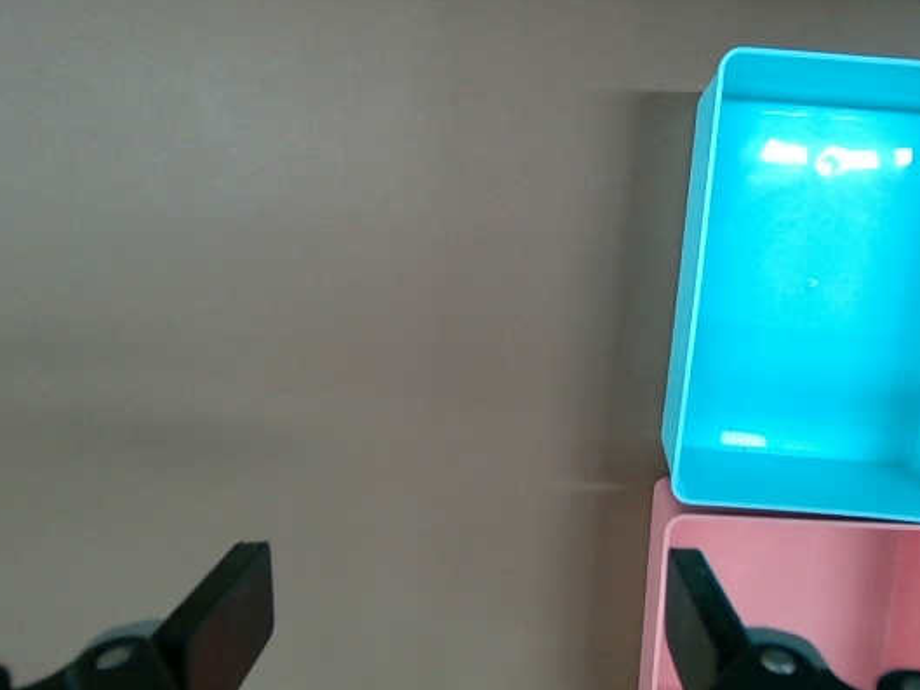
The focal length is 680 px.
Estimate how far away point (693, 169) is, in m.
0.542
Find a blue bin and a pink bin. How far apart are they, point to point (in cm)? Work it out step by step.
Blue bin: pixel (875, 197), depth ≈ 56.0 cm
Pink bin: pixel (887, 597), depth ≈ 60.2 cm
Offset in the image plane ≈ 35.5 cm
Depth offset = 60.2 − 56.0 = 4.2 cm
Total distance = √(offset in the image plane² + depth offset²) = √(35.5² + 4.2²) = 35.7 cm
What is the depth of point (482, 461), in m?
0.597
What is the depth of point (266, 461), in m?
0.602
